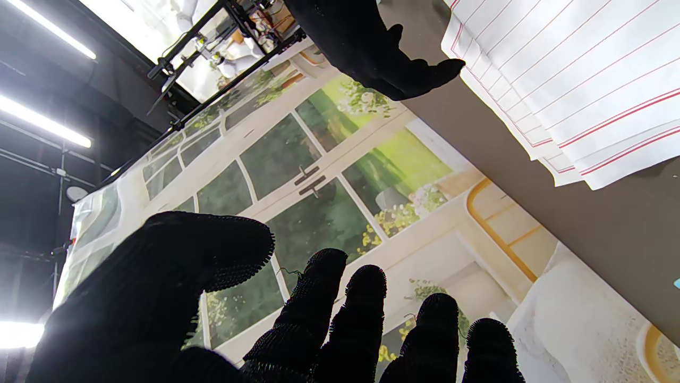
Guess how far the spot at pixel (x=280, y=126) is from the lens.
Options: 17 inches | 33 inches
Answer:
33 inches
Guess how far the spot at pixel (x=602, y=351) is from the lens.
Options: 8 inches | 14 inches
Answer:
14 inches
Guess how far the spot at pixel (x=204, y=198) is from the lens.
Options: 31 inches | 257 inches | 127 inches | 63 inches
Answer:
31 inches
